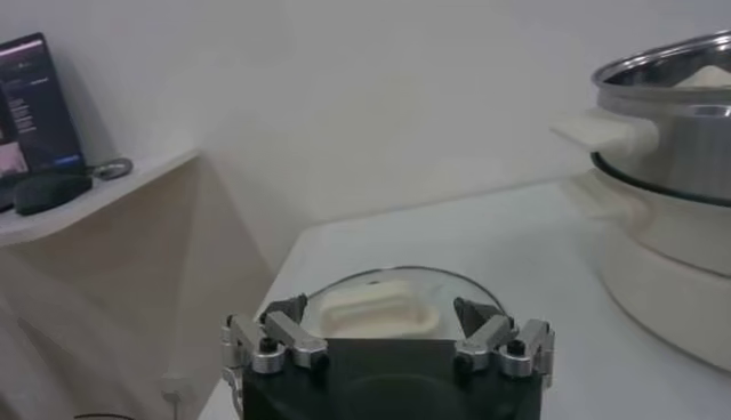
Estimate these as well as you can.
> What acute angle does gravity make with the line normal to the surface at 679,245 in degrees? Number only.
84
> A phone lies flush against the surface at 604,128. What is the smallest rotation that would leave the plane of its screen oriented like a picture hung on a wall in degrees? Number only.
81
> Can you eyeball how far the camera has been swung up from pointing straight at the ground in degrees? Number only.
67
